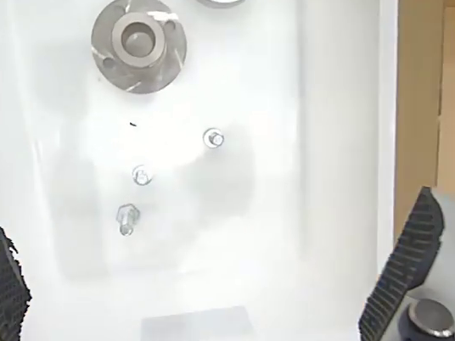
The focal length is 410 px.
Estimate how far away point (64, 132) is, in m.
0.25
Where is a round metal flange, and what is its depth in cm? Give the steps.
Position in the image: (140, 41)
Edge pixels: (91, 44), (186, 44)
Size in pixels = 186 − 91 = 95 px
Real size ≈ 5.5 cm
Depth = focal length × real size ÷ size in pixels = 410 × 5.5 ÷ 95 = 23.7 cm
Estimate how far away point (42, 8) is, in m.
0.24
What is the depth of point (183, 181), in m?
0.27
